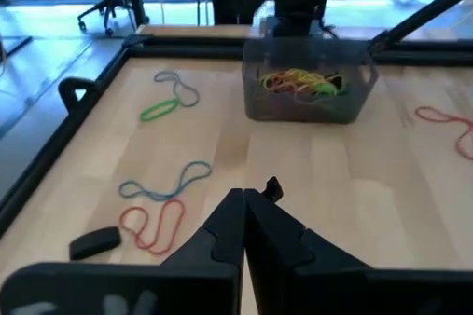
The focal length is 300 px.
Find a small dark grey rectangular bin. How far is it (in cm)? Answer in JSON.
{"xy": [326, 57], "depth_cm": 54.5}
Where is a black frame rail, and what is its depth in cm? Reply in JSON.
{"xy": [461, 53], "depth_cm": 57.7}
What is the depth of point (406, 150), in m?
0.428
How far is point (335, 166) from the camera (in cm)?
41.7
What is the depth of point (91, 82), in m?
0.557
